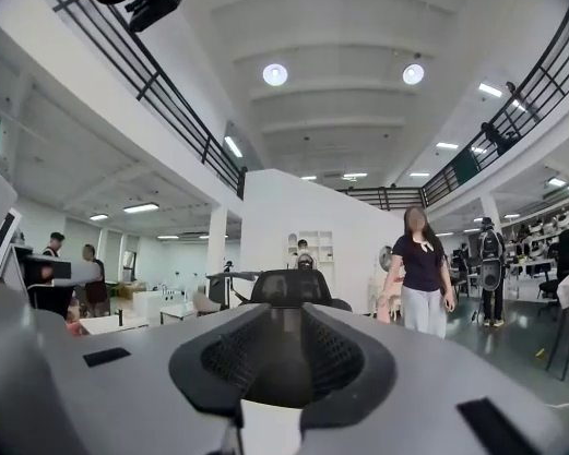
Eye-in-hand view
Of the two, the point at <234, 240> and the point at <341, 104>, which is closest to the camera? Format: JSON
Answer: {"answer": "point at <341, 104>"}
For the point at <400, 229> and the point at <431, 170>, whose distance to the camera is larger? Format: JSON
Answer: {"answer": "point at <431, 170>"}
Could you estimate how far the point at <394, 126> is from the camera? Measure in m. Format: JSON
Answer: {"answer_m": 4.95}
What is the distance between the camera and the point at <143, 288>? Measure in m. Format: JSON
Answer: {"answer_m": 5.14}
Can you tell how far the point at <416, 128> is from the camera? Measure in m. Format: JSON
Answer: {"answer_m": 4.70}
Not the pixel distance, the real one: how far is the point at <400, 229> from the point at <416, 128>? Measure in m. Format: JSON
Answer: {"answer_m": 4.75}
